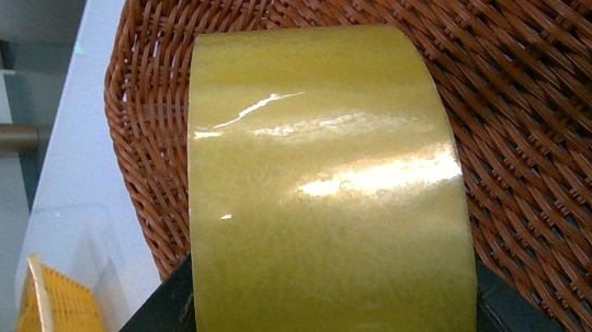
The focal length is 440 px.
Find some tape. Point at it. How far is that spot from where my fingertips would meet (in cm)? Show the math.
Where the fingertips would meet: at (329, 245), depth ≈ 10.0 cm
Tape: at (333, 254), depth ≈ 7.0 cm
Forward = object depth − fingertip depth = 7.0 − 10.0 = -3.0 cm
Right of the fingertips ≈ -0.2 cm
Down from the fingertips ≈ -0.5 cm
Total distance = √(forward² + right² + down²) = √((-3.0)² + (-0.2)² + (-0.5)²) = 3.0 cm
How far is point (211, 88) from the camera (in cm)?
7.9
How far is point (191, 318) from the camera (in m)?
0.07
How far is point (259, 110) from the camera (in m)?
0.08
